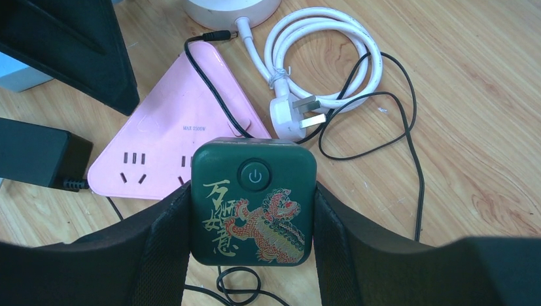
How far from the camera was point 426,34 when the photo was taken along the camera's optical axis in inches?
10.21

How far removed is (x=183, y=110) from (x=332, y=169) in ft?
0.411

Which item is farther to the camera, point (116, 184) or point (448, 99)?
point (448, 99)

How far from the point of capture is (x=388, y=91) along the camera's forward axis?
247 mm

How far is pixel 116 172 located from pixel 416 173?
0.232 m

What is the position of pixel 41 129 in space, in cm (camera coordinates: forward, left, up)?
(20.5, 17.1, 1.8)

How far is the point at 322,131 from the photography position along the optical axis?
0.761ft

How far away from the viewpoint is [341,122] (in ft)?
0.789

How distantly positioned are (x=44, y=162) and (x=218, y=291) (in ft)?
0.520

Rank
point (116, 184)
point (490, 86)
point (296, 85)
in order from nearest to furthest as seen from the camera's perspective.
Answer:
point (116, 184)
point (296, 85)
point (490, 86)

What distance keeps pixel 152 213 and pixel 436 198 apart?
218 millimetres

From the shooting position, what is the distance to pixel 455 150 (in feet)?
0.775

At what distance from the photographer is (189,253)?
0.419 feet

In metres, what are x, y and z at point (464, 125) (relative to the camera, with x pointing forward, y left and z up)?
(0.241, -0.166, 0.024)

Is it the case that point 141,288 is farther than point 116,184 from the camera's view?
No

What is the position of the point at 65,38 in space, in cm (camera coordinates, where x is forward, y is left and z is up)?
(13.4, 10.0, 5.6)

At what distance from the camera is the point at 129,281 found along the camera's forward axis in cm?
7.3

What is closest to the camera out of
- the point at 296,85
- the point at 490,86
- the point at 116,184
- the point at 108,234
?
the point at 108,234

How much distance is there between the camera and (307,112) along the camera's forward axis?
0.221 m

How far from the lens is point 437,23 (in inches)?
10.32

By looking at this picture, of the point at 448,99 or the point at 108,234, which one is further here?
the point at 448,99

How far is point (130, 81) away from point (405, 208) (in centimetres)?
21.7

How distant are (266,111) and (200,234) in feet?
0.465
